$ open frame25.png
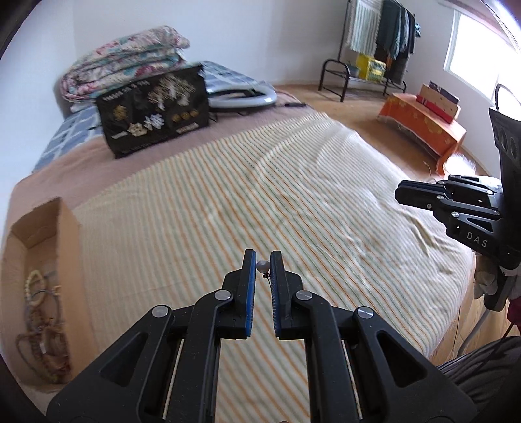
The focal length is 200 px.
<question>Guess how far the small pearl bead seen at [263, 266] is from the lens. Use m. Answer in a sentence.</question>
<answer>From the lens, the small pearl bead seen at [263, 266] is about 0.115m away.</answer>
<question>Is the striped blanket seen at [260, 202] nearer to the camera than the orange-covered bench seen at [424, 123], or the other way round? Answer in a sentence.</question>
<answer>Out of the orange-covered bench seen at [424, 123] and the striped blanket seen at [260, 202], closest to the camera is the striped blanket.</answer>
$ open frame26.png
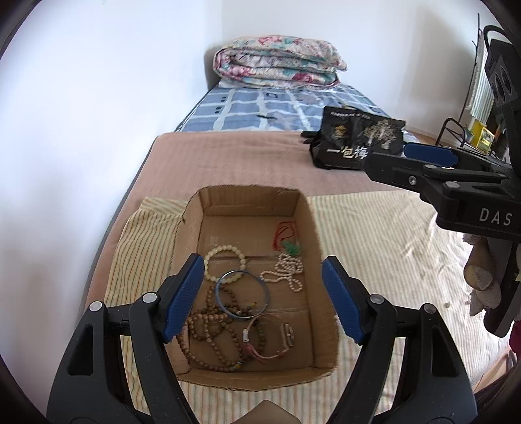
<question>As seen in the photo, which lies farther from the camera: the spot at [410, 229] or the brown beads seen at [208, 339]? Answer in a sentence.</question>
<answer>In this photo, of the spot at [410, 229] and the brown beads seen at [208, 339], the more distant one is the spot at [410, 229].</answer>
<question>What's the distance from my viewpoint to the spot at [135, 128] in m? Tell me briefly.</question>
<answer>The depth of the spot at [135, 128] is 0.396m.</answer>
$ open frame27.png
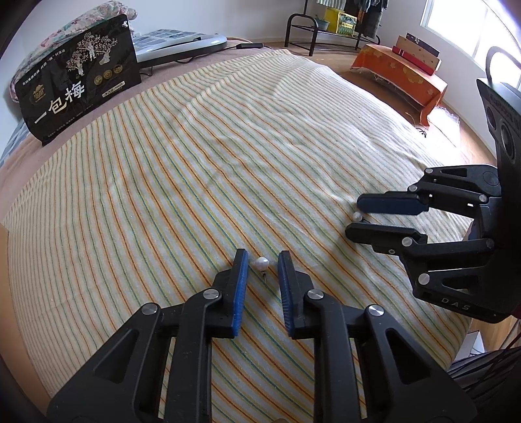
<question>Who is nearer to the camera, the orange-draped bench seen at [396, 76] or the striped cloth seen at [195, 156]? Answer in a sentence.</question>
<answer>From the camera's viewpoint, the closer of the orange-draped bench seen at [396, 76] and the striped cloth seen at [195, 156] is the striped cloth.</answer>
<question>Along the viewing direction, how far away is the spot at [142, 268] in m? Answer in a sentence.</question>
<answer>The estimated depth of the spot at [142, 268] from the camera is 0.111m.</answer>
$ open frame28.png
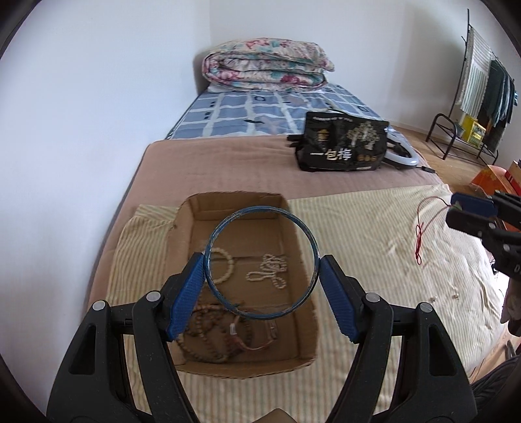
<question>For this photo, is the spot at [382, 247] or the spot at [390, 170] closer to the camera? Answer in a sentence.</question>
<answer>From the camera's viewpoint, the closer of the spot at [382, 247] and the spot at [390, 170] is the spot at [382, 247].</answer>
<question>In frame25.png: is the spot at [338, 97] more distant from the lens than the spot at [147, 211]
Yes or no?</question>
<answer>yes</answer>
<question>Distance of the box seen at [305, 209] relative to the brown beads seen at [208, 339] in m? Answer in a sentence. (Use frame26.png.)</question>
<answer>The straight-line distance between the brown beads seen at [208, 339] and the box seen at [305, 209] is 0.219m.</answer>
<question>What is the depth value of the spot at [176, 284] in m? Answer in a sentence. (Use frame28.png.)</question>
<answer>By my estimate, the spot at [176, 284] is 0.082m from the camera.</answer>
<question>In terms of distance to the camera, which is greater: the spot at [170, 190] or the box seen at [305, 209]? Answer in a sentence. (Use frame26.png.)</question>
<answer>From the camera's viewpoint, the farther of the spot at [170, 190] and the box seen at [305, 209] is the spot at [170, 190].</answer>
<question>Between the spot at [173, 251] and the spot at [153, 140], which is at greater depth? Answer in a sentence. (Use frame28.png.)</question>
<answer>Between the spot at [173, 251] and the spot at [153, 140], the one lying at greater depth is the spot at [153, 140].</answer>
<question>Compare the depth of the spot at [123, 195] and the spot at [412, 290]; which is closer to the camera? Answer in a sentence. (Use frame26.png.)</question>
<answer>Between the spot at [123, 195] and the spot at [412, 290], the one that comes first in depth is the spot at [412, 290].</answer>
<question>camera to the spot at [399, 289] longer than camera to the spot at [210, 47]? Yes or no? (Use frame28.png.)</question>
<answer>no</answer>
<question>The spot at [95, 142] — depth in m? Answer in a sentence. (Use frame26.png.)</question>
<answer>In camera coordinates, the spot at [95, 142] has a depth of 0.264m.</answer>
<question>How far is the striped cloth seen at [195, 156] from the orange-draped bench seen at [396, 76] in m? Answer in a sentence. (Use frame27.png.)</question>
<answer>Measured point to point, the striped cloth seen at [195, 156] and the orange-draped bench seen at [396, 76] are 1.576m apart.</answer>
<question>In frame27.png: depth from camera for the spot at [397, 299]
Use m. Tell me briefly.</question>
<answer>The spot at [397, 299] is at a depth of 0.110m.</answer>
